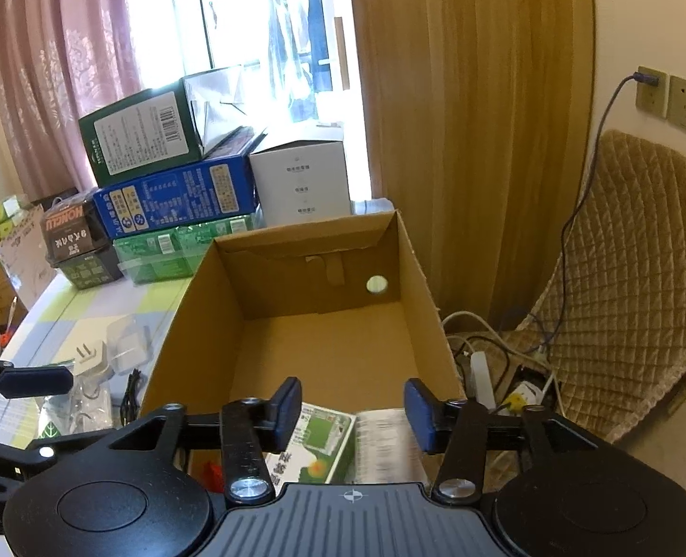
spatial distance the spot at x=512, y=290 to the spot at x=349, y=299 (centimeters) ... 58.4
white box position in the image ... x=384, y=447
the green-and-white carton at x=323, y=439 depth value (centimeters) ... 24.4
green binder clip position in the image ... Not found.
